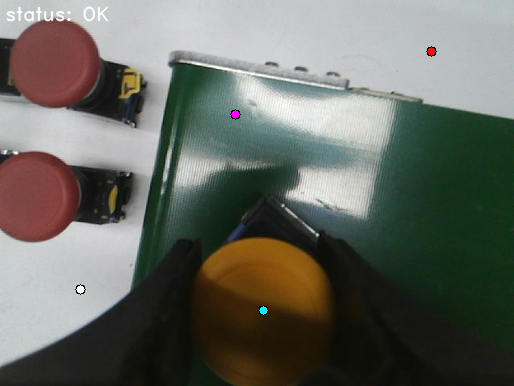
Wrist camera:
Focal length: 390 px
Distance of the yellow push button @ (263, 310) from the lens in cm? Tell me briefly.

10.2 centimetres, roughly.

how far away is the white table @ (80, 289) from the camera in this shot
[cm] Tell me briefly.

Roughly 23.9 centimetres.

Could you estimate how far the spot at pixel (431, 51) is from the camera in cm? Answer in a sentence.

It's roughly 24.0 centimetres from the lens.

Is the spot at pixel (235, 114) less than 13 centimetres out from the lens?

No

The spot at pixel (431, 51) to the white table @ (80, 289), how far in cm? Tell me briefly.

Best guess: 25.6 centimetres.

